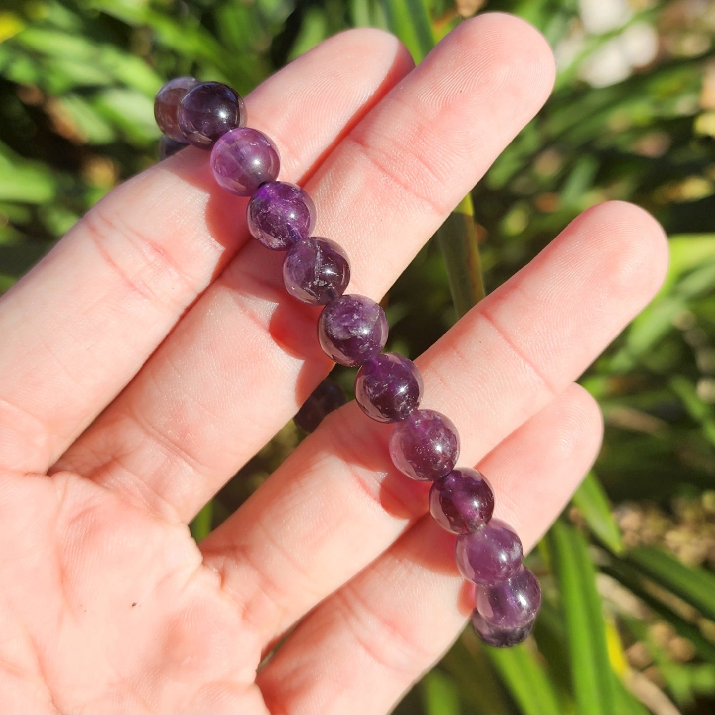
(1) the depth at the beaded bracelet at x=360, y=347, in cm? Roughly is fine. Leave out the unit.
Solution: 11
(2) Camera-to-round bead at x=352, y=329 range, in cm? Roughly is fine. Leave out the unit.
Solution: 11
